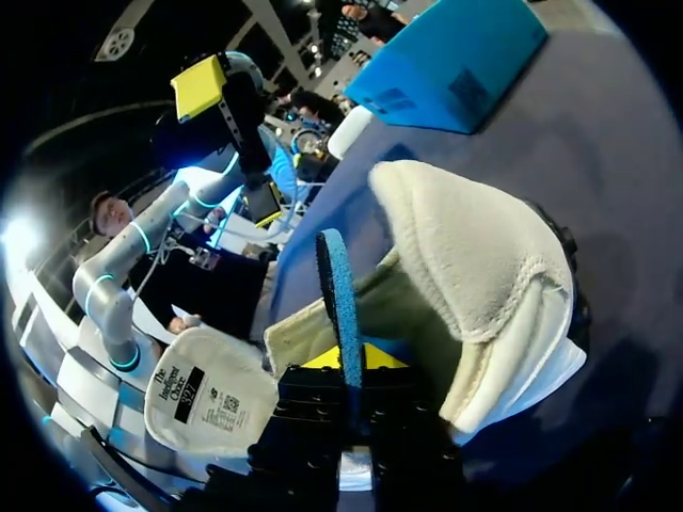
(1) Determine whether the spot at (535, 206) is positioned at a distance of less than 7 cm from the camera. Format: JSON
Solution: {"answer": false}
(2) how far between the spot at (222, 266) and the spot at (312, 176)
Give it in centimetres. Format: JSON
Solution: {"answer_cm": 202.0}
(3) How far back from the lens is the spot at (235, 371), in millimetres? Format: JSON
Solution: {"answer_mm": 110}
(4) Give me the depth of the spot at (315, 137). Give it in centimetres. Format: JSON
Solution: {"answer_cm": 287.4}
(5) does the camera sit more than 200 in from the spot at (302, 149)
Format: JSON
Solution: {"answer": false}
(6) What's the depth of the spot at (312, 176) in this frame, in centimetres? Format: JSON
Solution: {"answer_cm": 253.8}
